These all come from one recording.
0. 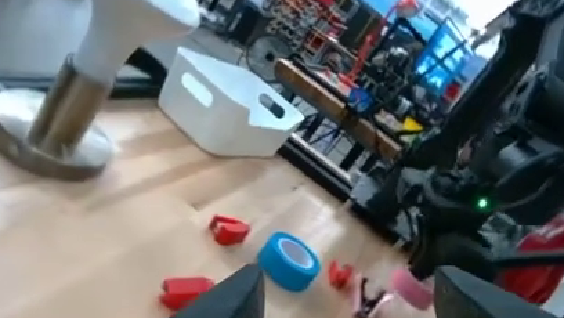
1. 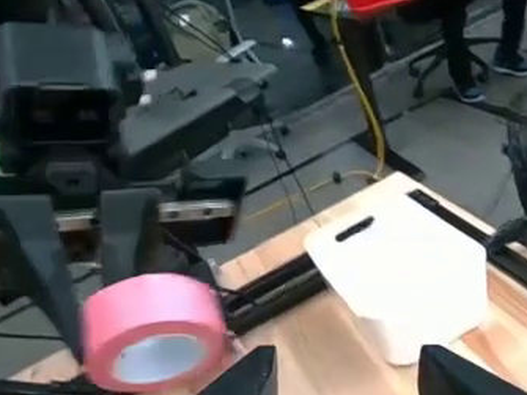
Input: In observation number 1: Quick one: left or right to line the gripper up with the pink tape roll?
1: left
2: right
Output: 1
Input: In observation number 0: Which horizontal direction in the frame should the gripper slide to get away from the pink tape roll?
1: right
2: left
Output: 2
